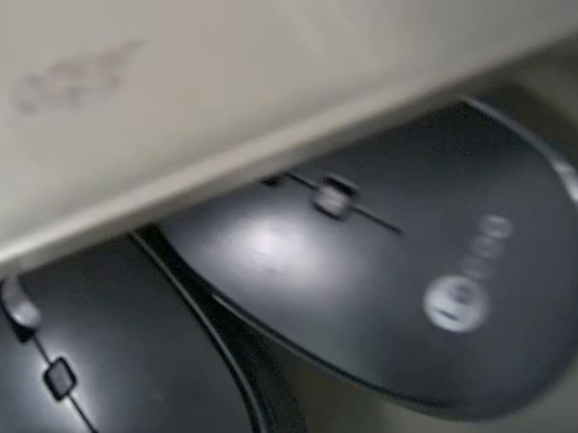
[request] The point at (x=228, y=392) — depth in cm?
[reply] 8.6 cm
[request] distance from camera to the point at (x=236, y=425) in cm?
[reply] 8.5 cm
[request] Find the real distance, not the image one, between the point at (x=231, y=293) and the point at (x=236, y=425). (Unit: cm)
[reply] 2.3 cm
